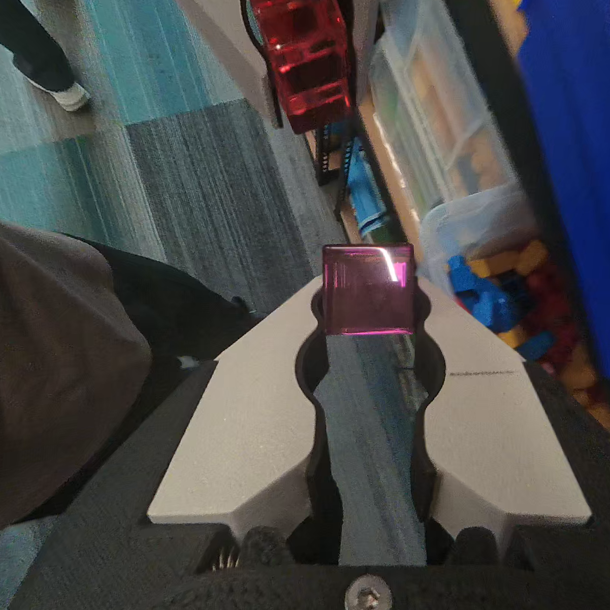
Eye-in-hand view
Operator: How far is the surface at <174, 313> away from the surface at <133, 220>? Tell me briefly.
Robot: 3.3 ft
Operator: I want to know how far the surface at <87, 404> is from the surface at <198, 496>. Tell me briefly.
Robot: 1.4 ft or so.
Operator: Can you tell how far the surface at <50, 58> is from the camera? Answer in a sentence.
Robot: That's 4.6 ft.
Operator: For the surface at <174, 313> and the surface at <170, 139>, whose distance to the camera is larger? Answer in a sentence.
Robot: I think the surface at <170, 139>.
Operator: Compute the depth of the surface at <87, 404> in camera coordinates. Tell me briefly.
Robot: Depth: 1.5 ft.
Operator: Estimate the camera's range to the surface at <363, 451>. Answer in a sentence.
Robot: The surface at <363, 451> sits about 4.6 ft away.
Operator: Depth of the surface at <133, 220> from the viewer? Tell me briefly.
Robot: Roughly 5.0 ft from the viewpoint.
